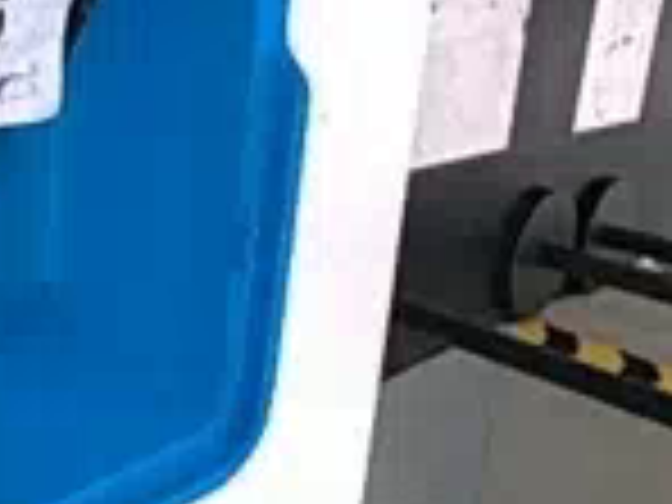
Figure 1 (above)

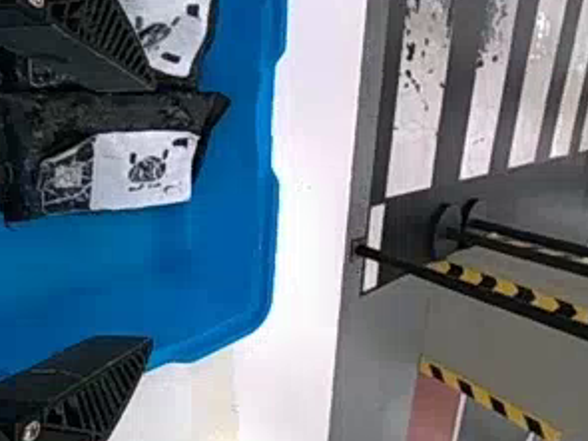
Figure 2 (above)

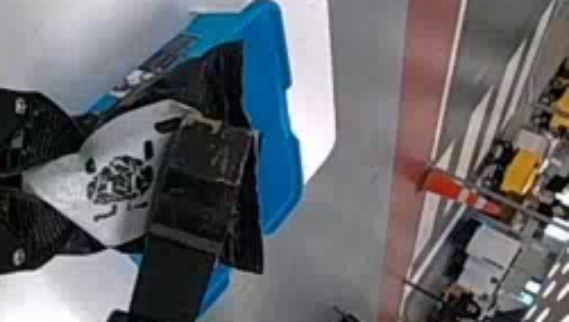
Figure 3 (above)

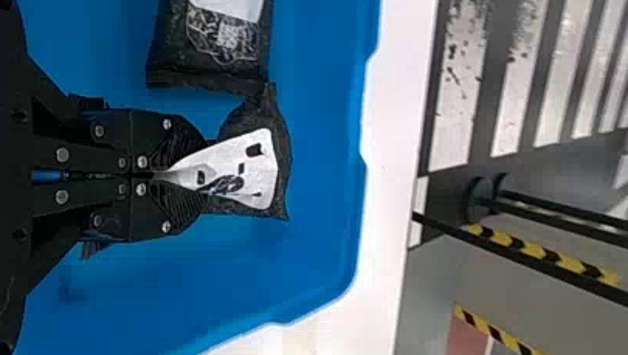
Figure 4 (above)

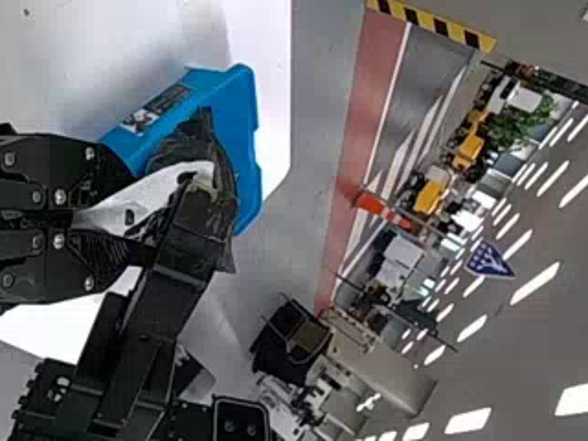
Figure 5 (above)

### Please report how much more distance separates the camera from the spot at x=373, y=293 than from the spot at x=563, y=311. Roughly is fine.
approximately 376 centimetres

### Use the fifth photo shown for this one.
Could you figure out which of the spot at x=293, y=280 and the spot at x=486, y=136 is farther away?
the spot at x=486, y=136

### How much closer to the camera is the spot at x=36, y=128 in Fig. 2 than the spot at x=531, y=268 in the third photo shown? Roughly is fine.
738 centimetres

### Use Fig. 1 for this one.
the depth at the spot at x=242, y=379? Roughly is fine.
approximately 28 centimetres

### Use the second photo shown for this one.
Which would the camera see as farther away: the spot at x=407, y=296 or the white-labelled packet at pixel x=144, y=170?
the spot at x=407, y=296

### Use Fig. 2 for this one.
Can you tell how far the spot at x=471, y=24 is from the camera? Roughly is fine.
approximately 208 centimetres

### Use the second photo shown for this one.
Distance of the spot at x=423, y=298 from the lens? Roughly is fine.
approximately 245 centimetres

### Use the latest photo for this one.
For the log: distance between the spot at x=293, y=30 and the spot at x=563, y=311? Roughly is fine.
approximately 403 centimetres

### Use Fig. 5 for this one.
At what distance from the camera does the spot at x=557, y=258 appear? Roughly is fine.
approximately 520 centimetres

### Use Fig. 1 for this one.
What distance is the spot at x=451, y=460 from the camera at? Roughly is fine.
approximately 247 centimetres

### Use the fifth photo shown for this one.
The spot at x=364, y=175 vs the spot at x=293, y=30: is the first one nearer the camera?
no

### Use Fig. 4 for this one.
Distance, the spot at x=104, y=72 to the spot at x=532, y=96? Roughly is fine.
approximately 290 centimetres

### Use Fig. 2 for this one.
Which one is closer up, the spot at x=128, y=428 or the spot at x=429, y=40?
the spot at x=128, y=428

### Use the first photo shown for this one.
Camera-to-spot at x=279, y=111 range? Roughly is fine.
approximately 26 centimetres

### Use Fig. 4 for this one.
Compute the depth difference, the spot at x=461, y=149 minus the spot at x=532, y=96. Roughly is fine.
approximately -45 centimetres

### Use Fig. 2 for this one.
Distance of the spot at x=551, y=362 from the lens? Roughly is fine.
approximately 207 centimetres

